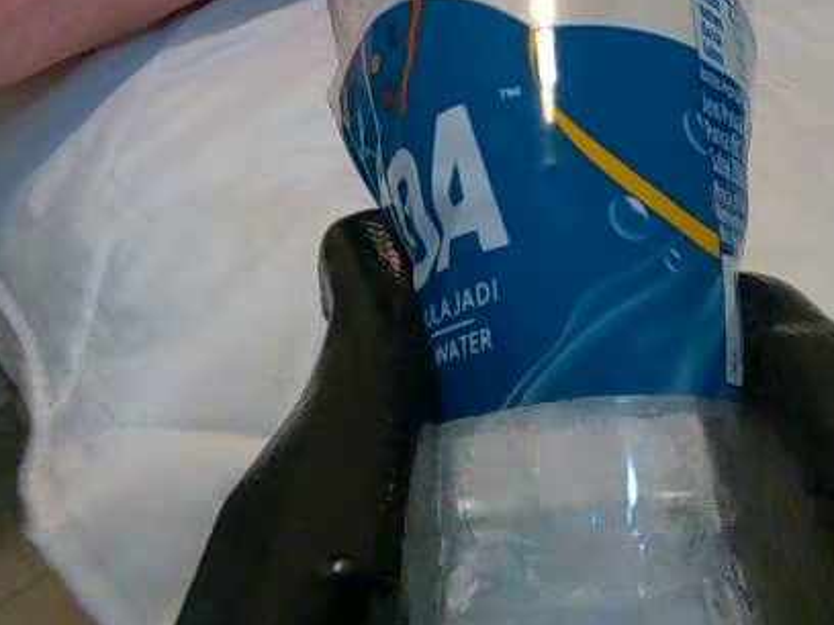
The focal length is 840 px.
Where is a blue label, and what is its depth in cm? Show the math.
Location: (554, 168)
Endpoints: (542, 28), (566, 397)
Apparent size = √((566 - 542)² + (397 - 28)²) = 370 px
Physical size ≈ 3.6 cm
Distance from the camera = focal length · physical size / apparent size = 840 · 3.6 / 370 = 8.2 cm
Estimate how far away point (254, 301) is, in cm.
30.4
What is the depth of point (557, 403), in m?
0.072
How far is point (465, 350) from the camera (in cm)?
7.6
